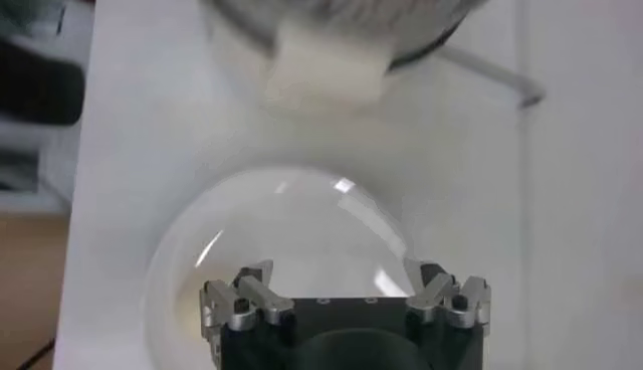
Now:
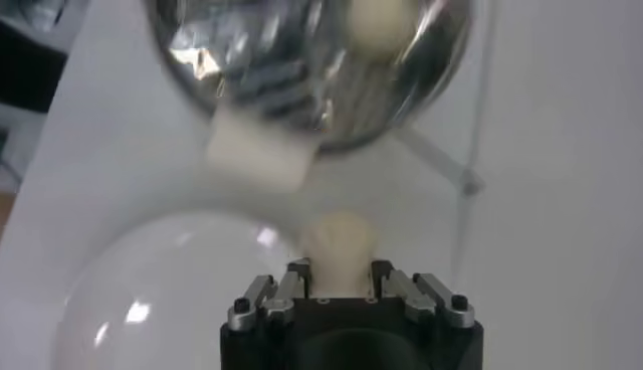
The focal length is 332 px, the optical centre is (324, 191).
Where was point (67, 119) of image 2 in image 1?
[104, 101]
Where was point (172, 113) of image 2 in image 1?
[206, 76]
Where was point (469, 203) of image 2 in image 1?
[530, 119]
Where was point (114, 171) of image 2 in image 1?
[161, 146]
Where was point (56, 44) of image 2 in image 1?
[66, 54]
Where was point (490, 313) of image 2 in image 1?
[572, 230]
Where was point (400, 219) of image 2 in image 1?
[460, 148]
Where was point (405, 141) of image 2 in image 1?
[450, 65]
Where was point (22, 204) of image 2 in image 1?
[81, 195]
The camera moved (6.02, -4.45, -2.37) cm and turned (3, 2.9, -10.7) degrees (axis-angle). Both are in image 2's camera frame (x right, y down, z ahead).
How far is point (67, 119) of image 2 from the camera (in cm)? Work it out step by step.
In image 1: (104, 101)
Lens distortion: small
Corrected for the turn = (104, 101) rotated by (-3, -2.9, 10.7) degrees = (103, 75)
Shift in y = 75 − 119 = -44 px
Pixels from centre = 75 − 191 = -116 px
Depth = (focal length × move down − pixels from centre × move ahead) / shift = (332 × (-4.45) − (-116) × (-2.37)) / (-44) = (-1477.4 − 274.92) / (-44) = -1752.32 / (-44) = 39.8 cm
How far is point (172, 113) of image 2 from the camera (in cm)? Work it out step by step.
In image 1: (206, 76)
Lens distortion: small
Corrected for the turn = (206, 76) rotated by (-3, -2.9, 10.7) degrees = (211, 72)
Shift in y = 72 − 113 = -41 px
Pixels from centre = 72 − 191 = -119 px
Depth = (focal length × move down − pixels from centre × move ahead) / shift = (332 × (-4.45) − (-119) × (-2.37)) / (-41) = (-1477.4 − 282.03) / (-41) = -1759.43 / (-41) = 42.9 cm
